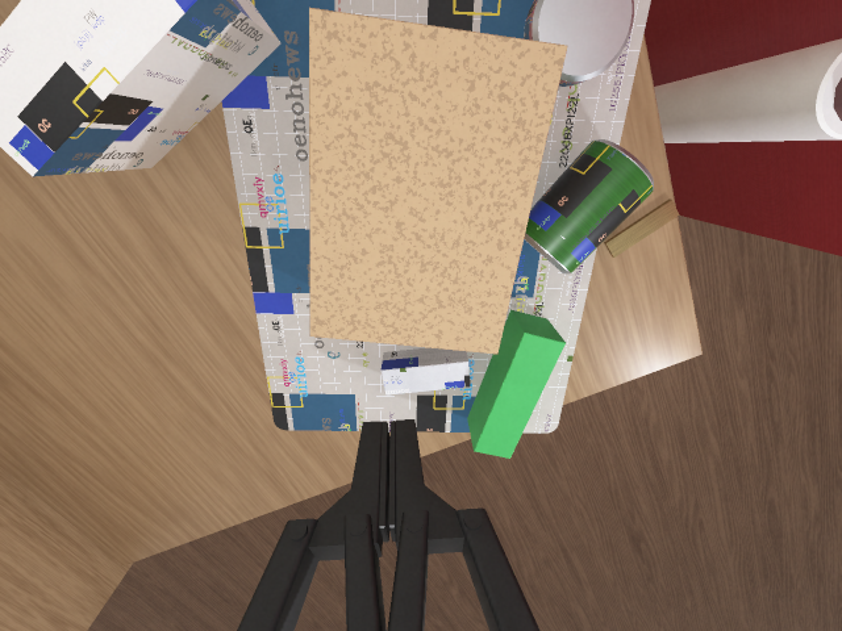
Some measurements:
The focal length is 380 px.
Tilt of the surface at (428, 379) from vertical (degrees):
90
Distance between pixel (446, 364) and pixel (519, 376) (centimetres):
8.2
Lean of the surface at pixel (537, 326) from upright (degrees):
0
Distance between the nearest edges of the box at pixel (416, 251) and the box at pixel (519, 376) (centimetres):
3.5
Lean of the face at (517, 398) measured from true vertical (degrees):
90
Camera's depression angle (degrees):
66
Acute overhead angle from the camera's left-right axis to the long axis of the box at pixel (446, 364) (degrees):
6
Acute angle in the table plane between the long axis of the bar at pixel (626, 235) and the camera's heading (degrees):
54
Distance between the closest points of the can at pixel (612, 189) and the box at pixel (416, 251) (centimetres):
1.2
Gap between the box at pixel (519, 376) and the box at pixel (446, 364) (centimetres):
2.6
